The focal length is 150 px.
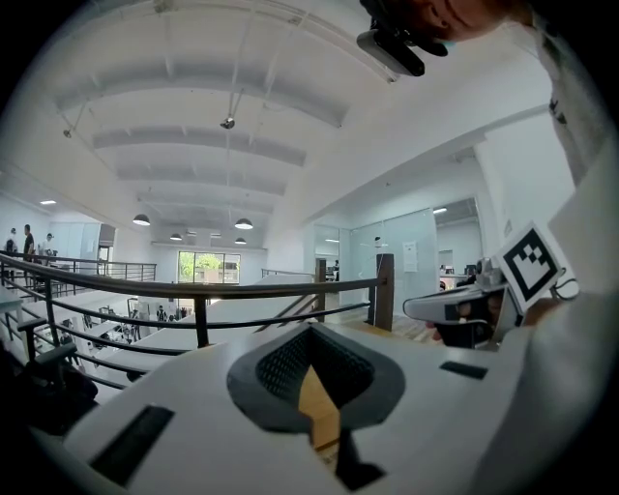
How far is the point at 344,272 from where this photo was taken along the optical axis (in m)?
4.633

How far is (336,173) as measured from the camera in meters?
2.343

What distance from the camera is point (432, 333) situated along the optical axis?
1977 mm

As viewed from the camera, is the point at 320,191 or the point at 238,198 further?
the point at 238,198

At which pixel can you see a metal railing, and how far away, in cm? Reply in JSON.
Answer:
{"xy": [192, 289], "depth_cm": 66.5}

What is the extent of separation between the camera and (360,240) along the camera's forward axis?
4.534 m

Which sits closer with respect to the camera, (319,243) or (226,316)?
(226,316)

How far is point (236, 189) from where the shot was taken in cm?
459.3

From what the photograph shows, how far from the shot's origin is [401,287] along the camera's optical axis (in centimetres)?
322.6

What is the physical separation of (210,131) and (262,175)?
2.002 metres

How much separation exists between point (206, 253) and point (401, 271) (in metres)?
6.919

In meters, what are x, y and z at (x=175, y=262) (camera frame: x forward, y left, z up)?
(5.092, 5.821, -0.530)

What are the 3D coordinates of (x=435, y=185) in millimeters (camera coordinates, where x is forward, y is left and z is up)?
(2430, -2744, 1416)

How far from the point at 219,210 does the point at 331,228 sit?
470.6cm

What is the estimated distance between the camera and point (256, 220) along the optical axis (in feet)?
20.770

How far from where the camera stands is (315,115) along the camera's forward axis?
203.2cm

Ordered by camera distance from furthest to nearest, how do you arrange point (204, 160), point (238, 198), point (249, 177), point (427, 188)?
point (238, 198) → point (249, 177) → point (204, 160) → point (427, 188)

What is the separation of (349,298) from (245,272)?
4.322 m
